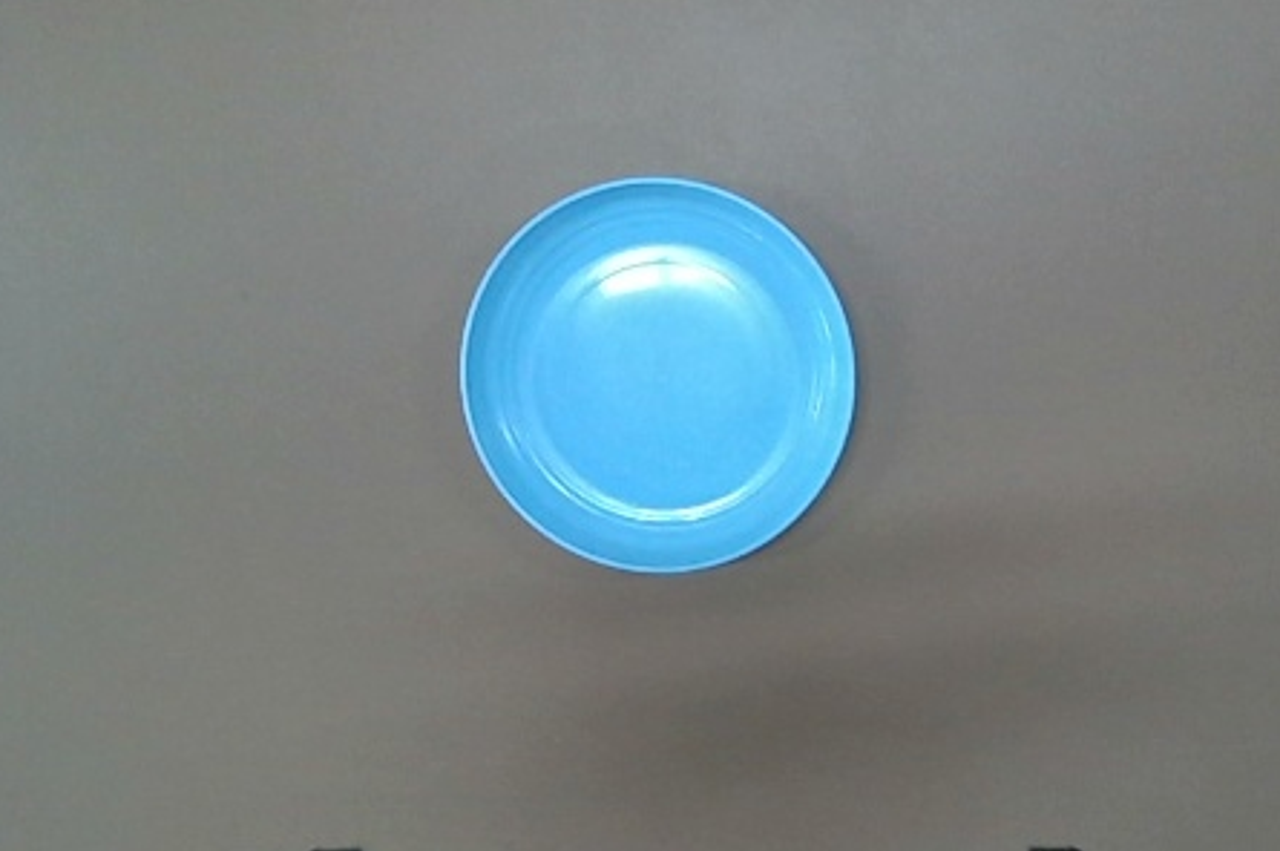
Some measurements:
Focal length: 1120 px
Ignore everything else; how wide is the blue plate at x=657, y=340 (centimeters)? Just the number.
20
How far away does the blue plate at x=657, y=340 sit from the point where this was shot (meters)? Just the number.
0.57
